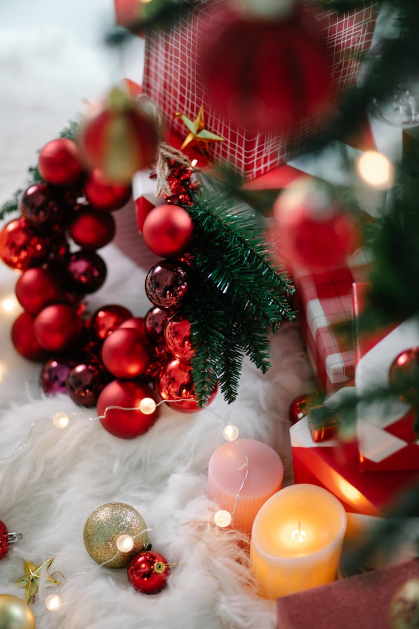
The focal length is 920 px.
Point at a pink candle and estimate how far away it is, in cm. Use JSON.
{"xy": [234, 476], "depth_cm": 81.2}
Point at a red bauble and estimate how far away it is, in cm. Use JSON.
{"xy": [267, 70], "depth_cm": 52.2}
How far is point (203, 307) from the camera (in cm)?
81.7
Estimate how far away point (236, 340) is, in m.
0.824
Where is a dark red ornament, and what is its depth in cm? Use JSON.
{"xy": [125, 401], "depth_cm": 87.2}
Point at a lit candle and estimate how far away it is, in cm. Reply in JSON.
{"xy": [296, 540], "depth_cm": 76.0}
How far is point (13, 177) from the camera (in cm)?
114.6
